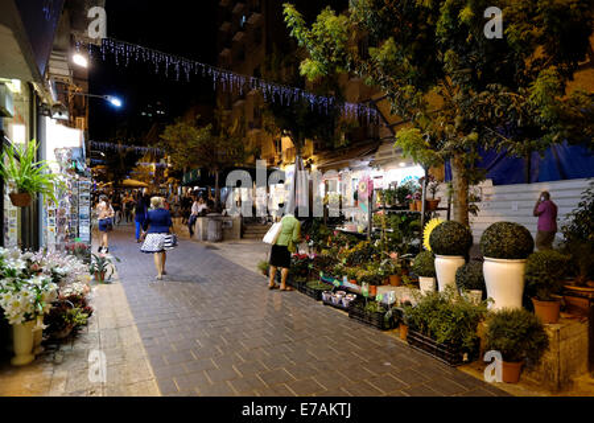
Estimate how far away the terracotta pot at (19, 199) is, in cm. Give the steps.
Edges: (9, 198), (32, 199)
True span ≈ 33.9 cm
Apparent span = √((32 − 9)² + (199 − 198)²) = 23 px
Focal length ≈ 340 px
Distance = focal length × true span / apparent span = 340 × 33.9 / 23 = 501.1 cm
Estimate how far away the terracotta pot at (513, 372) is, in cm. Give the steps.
Edges: (512, 361), (512, 383)
True span ≈ 22.7 cm
Apparent span = 383 − 361 = 22 px
Distance = focal length × true span / apparent span = 340 × 22.7 / 22 = 350.8 cm
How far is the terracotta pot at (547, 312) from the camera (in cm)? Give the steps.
Edges: (533, 311), (559, 311)
True span ≈ 29.4 cm
Apparent span = 559 − 533 = 26 px
Distance = focal length × true span / apparent span = 340 × 29.4 / 26 = 384.5 cm
